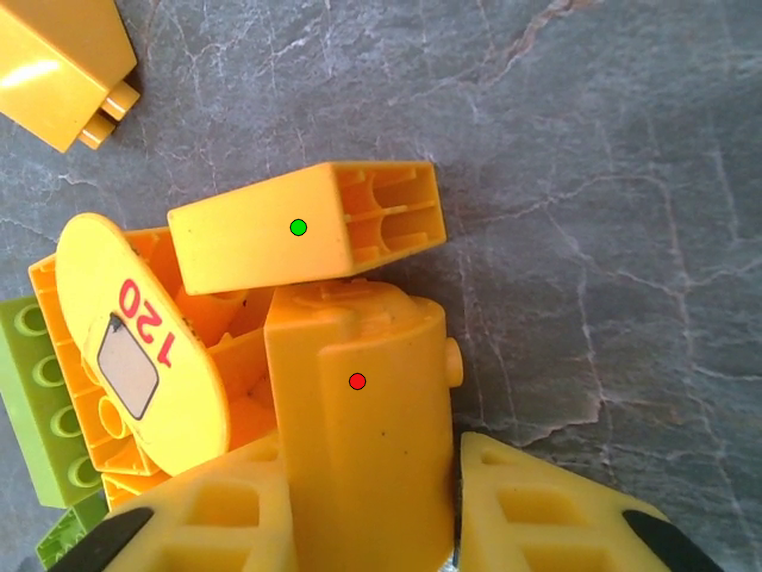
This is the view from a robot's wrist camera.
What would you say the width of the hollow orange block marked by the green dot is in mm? ~15 millimeters.
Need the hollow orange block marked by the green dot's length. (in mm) ~47 millimeters.
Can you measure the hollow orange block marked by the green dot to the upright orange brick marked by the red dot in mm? ~24 millimeters.
